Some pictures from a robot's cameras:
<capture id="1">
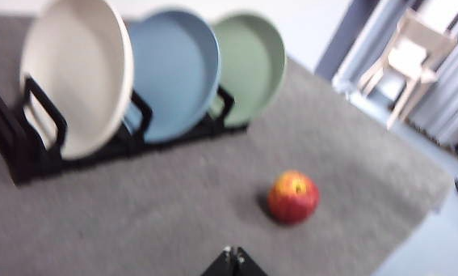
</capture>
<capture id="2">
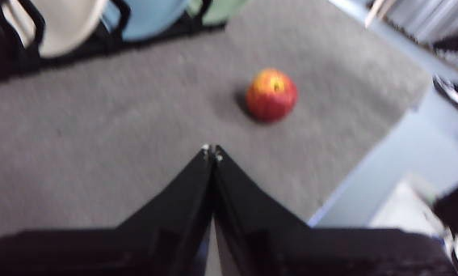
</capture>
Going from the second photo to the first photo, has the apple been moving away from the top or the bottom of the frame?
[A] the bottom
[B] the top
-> B
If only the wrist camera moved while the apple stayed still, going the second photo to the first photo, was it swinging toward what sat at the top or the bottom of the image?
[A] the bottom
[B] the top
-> B
